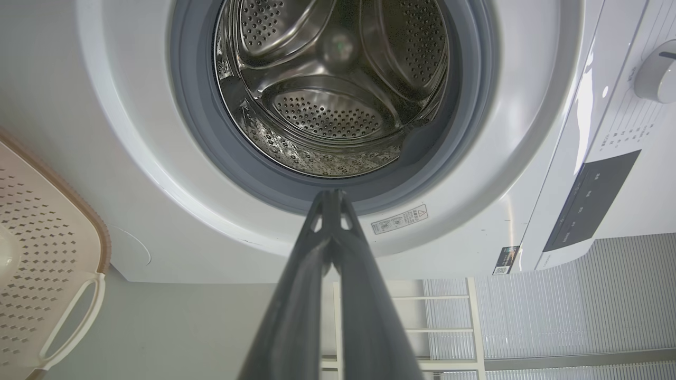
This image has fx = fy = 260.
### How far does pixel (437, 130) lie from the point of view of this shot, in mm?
321 millimeters

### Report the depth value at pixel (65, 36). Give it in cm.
24.4 centimeters

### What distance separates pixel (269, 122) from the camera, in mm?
690 millimeters

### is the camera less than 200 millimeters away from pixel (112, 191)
No

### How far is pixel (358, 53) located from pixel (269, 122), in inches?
11.3 inches

